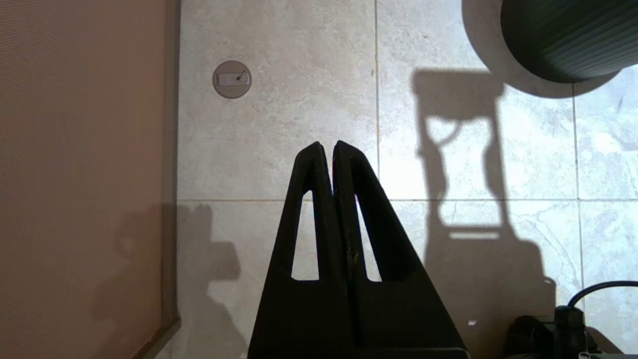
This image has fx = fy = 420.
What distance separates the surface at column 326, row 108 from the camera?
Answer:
630 mm
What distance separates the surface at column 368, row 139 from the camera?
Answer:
634 mm
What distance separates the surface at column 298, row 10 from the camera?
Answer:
634 mm
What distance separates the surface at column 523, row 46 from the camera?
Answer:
628 mm
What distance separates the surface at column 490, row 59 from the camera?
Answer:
655 mm
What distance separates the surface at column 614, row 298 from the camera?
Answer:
646 mm
